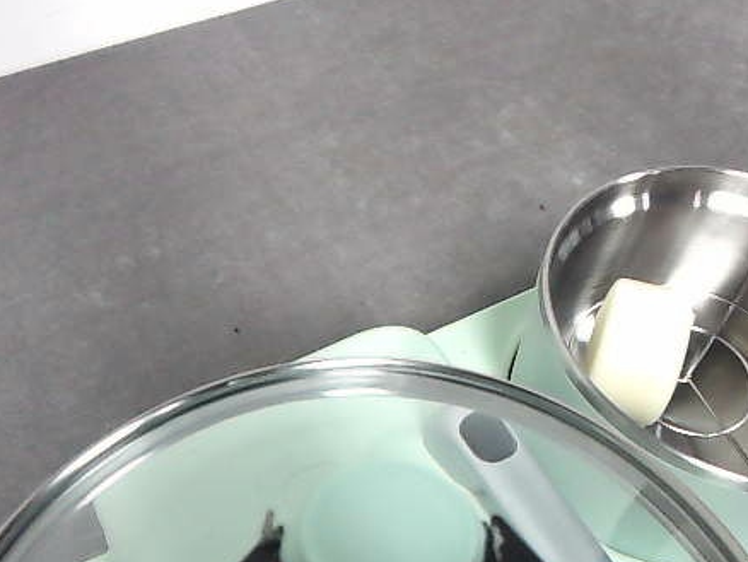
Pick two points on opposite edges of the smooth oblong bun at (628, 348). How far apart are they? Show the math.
True size ≈ 3.9 cm
Edge pixels: (589, 339), (682, 362)
Size in pixels = sqrt((682 - 589)^2 + (362 - 339)^2) = 96 px
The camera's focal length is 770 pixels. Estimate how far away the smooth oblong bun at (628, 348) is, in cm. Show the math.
Distance = focal length * true size / size in pixels = 770 * 3.9 / 96 = 31.3 cm
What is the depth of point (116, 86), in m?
0.57
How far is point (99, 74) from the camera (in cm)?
58.0
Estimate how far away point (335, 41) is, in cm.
61.8
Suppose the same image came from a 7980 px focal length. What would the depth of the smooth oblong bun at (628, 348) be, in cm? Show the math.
Distance = focal length * true size / size in pixels = 7980 * 3.9 / 96 = 324.2 cm
